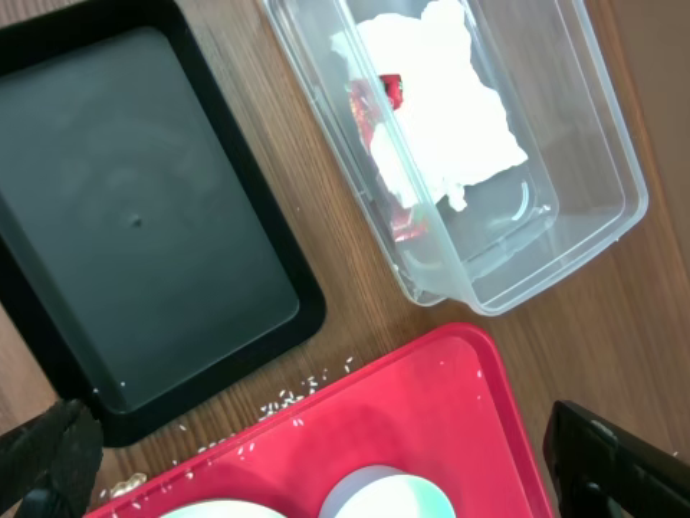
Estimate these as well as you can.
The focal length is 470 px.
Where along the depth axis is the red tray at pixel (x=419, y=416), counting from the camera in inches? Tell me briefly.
Looks like 16.6 inches.

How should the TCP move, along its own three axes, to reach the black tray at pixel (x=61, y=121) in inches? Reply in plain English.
7.3 inches left, 0.6 inches up and 10.5 inches forward in the gripper frame.

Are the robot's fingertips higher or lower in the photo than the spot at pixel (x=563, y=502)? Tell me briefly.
The robot's fingertips are higher in the photo.

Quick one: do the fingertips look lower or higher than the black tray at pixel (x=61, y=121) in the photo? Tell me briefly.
In the photo, the fingertips appear lower than the black tray at pixel (x=61, y=121).

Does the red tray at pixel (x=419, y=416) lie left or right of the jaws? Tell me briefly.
Right.

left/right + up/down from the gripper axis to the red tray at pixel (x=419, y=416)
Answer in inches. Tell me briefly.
Go 3.4 inches right and 9.4 inches down.

